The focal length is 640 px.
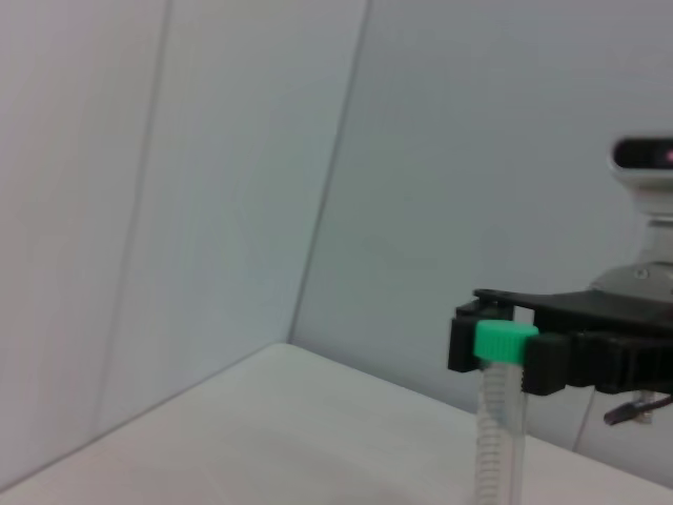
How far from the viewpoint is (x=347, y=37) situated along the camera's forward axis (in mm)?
787

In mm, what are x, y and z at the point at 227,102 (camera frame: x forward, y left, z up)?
(573, 91, 136)

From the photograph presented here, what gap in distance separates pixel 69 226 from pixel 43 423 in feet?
0.495

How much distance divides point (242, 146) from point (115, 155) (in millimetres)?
182

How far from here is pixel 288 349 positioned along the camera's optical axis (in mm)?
850

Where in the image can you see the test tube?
(501, 441)

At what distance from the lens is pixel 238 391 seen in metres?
0.691

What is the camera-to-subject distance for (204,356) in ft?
2.235

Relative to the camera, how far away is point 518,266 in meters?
0.795

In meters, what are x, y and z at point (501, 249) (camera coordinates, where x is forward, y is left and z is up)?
(0.801, -0.214, 0.007)

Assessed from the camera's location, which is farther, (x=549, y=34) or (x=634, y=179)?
(x=549, y=34)

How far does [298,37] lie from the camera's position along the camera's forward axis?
0.664 meters

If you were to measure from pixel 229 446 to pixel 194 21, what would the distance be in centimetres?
36.2

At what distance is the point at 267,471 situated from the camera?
555mm

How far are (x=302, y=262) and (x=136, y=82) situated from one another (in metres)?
0.450

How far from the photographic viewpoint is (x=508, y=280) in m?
0.801

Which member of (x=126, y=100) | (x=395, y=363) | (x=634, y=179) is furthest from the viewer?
(x=395, y=363)

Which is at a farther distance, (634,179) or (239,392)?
(239,392)
